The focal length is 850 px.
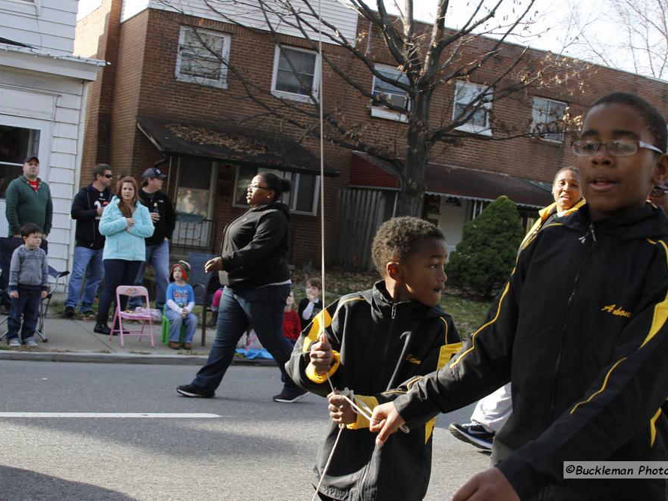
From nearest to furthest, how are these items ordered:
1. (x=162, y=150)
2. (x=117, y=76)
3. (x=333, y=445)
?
(x=333, y=445) → (x=162, y=150) → (x=117, y=76)

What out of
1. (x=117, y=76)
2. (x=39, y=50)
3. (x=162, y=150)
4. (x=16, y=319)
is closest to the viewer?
(x=16, y=319)

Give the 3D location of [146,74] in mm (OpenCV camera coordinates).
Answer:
(-4301, -4043, 19483)

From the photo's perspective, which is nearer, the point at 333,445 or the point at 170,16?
the point at 333,445

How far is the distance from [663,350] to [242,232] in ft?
18.1

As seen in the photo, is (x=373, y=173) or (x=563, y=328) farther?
(x=373, y=173)

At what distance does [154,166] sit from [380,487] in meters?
16.8

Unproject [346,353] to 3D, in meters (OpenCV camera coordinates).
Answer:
(0.05, 0.41, 3.40)

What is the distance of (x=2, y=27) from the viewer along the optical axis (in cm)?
1470

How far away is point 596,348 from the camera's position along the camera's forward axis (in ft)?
7.21

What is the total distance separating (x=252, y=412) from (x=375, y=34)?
15429 millimetres

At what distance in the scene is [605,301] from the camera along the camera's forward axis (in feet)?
7.23

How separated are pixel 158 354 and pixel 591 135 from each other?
868 centimetres

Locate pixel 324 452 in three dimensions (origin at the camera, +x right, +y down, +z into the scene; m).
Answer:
(-0.04, 0.81, 3.39)

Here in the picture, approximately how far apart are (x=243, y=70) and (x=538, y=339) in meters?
18.6

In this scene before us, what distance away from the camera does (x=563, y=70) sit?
1834 cm

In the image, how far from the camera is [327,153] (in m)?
21.6

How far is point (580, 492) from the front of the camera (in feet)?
7.05

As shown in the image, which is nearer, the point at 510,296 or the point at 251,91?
the point at 510,296

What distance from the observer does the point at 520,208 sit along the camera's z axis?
2435 centimetres

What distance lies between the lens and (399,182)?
20.5 meters

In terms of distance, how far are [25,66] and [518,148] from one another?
14.8 meters

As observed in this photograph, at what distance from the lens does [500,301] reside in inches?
100
